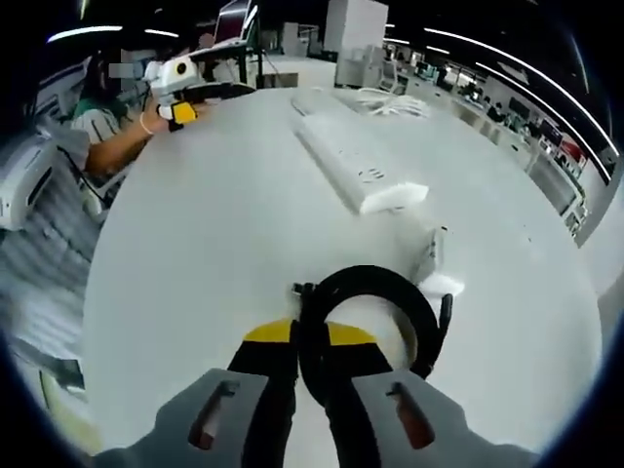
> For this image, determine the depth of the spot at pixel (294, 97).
roughly 461 millimetres
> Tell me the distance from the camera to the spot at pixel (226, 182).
roughly 218 millimetres
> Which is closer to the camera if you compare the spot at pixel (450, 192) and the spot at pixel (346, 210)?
the spot at pixel (346, 210)
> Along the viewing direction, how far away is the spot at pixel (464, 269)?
roughly 164 millimetres
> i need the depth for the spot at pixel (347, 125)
roughly 267 millimetres
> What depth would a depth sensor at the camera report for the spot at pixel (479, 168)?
roughly 325 millimetres
